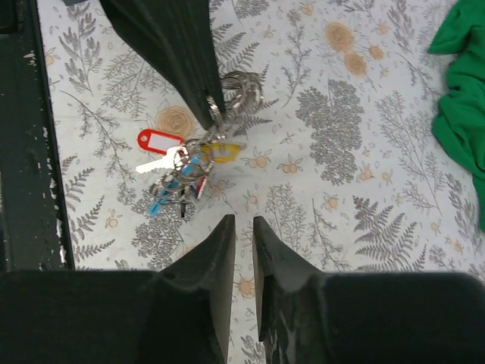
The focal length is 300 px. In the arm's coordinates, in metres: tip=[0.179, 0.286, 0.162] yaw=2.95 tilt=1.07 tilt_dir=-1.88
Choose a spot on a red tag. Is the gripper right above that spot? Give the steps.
Red tag: pixel (152, 140)
Spot straight below the gripper: (211, 231)
Offset right in the image ≈ -0.062 m
Offset up in the image ≈ 0.090 m
Image right, in the arm's axes = (cos(yaw), sin(yaw)) = (cos(2.95), sin(2.95)) = (-0.982, 0.190)
Image up, in the arm's axes = (-sin(yaw), cos(yaw)) = (-0.190, -0.982)
Move = offset right × image right + offset up × image up = -0.062 × (-0.982, 0.190) + 0.090 × (-0.190, -0.982) = (0.044, -0.100) m
Goal = tip + move = (0.179, 0.286) + (0.044, -0.100) = (0.223, 0.186) m
Distance to move = √(0.044² + (-0.100)²) = 0.109 m
Lined up (within 0.02 m)? 0.109 ≥ 0.02, so no
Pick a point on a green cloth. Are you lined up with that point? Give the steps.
Green cloth: pixel (458, 123)
Spot straight below the gripper: (211, 231)
Offset right in the image ≈ 0.296 m
Offset up in the image ≈ 0.134 m
Image right, in the arm's axes = (cos(yaw), sin(yaw)) = (cos(2.95), sin(2.95)) = (-0.982, 0.190)
Image up, in the arm's axes = (-sin(yaw), cos(yaw)) = (-0.190, -0.982)
Move = offset right × image right + offset up × image up = 0.296 × (-0.982, 0.190) + 0.134 × (-0.190, -0.982) = (-0.316, -0.075) m
Goal = tip + move = (0.179, 0.286) + (-0.316, -0.075) = (-0.137, 0.211) m
Distance to move = √((-0.316)² + (-0.075)²) = 0.325 m
Lined up (within 0.02 m)? 0.325 ≥ 0.02, so no
